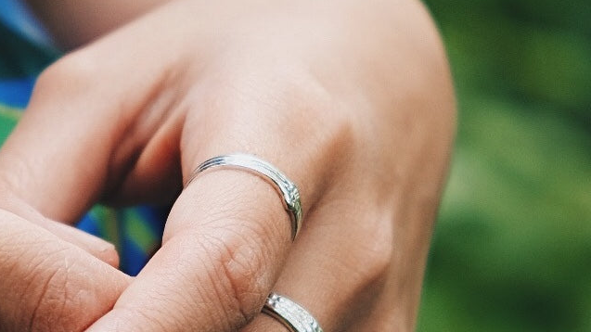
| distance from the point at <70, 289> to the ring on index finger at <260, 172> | 4 centimetres. |
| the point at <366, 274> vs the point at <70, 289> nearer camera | The point at <70, 289>. |
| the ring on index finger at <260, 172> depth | 32 centimetres. |
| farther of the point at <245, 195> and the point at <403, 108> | The point at <403, 108>. |
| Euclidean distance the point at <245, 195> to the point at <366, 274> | 4 centimetres. |
